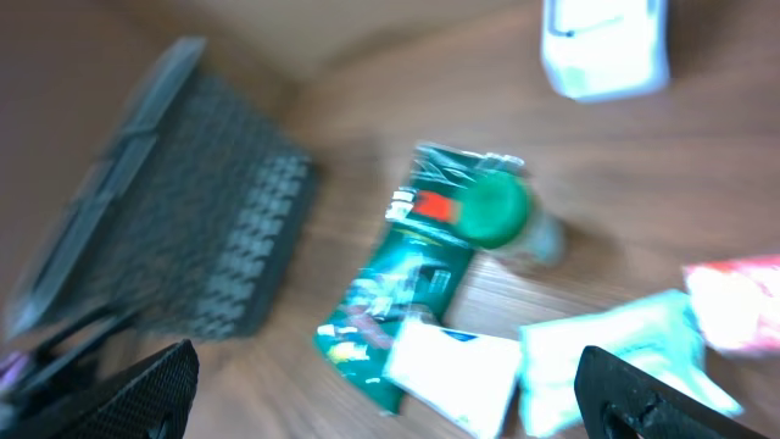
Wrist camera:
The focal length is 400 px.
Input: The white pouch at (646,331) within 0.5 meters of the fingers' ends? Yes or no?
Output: yes
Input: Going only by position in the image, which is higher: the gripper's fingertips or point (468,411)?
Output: the gripper's fingertips
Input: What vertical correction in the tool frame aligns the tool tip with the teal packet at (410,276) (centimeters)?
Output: down 16.6 centimeters
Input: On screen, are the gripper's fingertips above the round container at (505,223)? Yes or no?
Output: no
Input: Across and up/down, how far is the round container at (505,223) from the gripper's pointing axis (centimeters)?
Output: right 9.2 centimeters and down 6.1 centimeters
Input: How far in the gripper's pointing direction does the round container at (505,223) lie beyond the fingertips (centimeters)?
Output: 20.9 centimeters
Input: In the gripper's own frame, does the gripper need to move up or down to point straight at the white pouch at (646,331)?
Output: down
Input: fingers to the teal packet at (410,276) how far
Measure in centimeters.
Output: 34.0 centimeters
